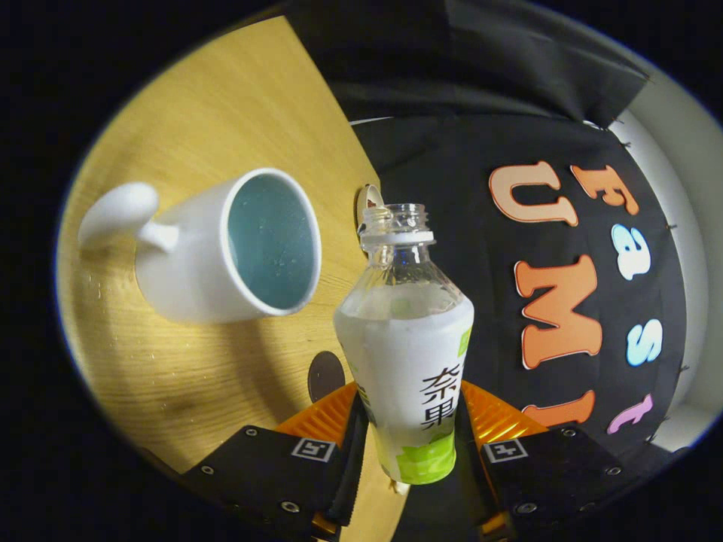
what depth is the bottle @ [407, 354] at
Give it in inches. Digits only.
3.1
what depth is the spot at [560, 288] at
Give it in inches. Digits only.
22.1
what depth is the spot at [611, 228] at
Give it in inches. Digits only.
21.6
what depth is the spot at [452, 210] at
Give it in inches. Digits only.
28.7
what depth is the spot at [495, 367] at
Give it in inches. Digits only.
22.5
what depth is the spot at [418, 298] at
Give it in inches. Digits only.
3.3
